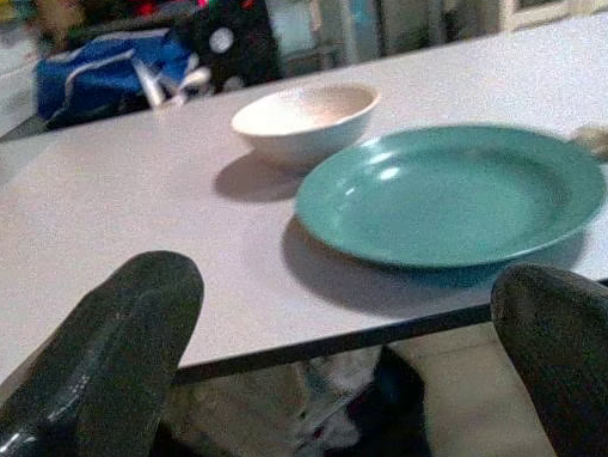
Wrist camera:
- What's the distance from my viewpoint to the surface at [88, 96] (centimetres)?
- It's roughly 90.6cm from the lens.
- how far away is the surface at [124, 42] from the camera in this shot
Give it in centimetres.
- 89.9cm or so.
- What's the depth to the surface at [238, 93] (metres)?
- Approximately 0.813m.
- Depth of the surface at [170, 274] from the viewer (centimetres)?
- Roughly 8.9cm.
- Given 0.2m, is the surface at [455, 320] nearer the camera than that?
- Nope.
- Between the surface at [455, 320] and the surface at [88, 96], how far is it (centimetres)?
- The distance is about 84.1cm.
